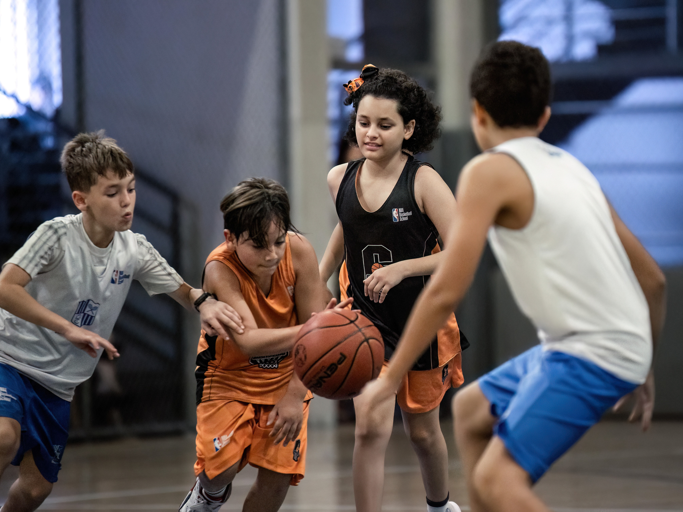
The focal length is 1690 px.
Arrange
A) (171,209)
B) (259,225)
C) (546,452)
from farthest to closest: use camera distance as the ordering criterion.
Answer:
(171,209)
(259,225)
(546,452)

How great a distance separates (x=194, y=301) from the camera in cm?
587

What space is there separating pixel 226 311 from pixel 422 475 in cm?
126

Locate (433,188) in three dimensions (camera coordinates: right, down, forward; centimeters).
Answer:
(33, -24, 595)

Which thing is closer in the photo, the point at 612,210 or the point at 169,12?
the point at 612,210

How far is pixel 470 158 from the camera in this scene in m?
15.5

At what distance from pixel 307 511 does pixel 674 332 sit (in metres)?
7.15

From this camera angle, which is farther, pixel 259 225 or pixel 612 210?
pixel 259 225

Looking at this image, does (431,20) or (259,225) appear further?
(431,20)

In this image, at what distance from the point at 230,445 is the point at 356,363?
0.92m

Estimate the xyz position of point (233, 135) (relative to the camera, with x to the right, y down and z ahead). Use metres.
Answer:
(-0.94, -1.05, 14.67)

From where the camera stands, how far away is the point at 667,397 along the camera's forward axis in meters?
14.3

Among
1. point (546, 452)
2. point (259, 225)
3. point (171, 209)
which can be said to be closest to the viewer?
point (546, 452)

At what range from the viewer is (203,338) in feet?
20.0

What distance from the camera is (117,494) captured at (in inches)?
351

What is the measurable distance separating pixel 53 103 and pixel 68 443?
266cm

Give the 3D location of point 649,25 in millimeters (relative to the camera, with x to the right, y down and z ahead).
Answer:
(2922, -2188, 16055)

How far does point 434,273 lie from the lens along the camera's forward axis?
4.76m

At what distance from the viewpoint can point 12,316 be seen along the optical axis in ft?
19.5

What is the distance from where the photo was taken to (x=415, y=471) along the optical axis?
9.86 metres

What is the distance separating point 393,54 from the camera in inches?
612

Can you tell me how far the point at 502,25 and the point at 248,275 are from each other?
10590mm

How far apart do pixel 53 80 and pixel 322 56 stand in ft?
8.31
